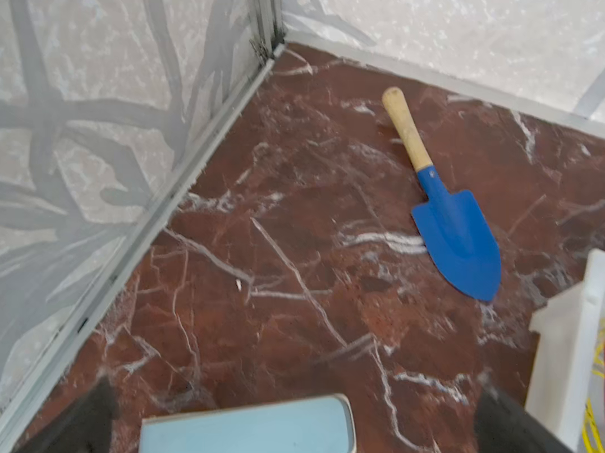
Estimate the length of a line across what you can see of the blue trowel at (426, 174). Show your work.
True size ≈ 21.0 cm
Opposite edges: (386, 91), (488, 300)
Size in pixels = √((488 − 386)² + (300 − 91)²) = 233 px
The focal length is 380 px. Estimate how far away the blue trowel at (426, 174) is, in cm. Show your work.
Distance from the camera = focal length × true size ÷ size in pixels = 380 × 21.0 ÷ 233 = 34.2 cm
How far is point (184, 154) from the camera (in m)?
0.473
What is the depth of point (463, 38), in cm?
42.4
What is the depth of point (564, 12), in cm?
35.9
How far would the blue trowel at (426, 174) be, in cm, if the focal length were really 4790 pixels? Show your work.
Distance from the camera = focal length × true size ÷ size in pixels = 4790 × 21.0 ÷ 233 = 431.7 cm
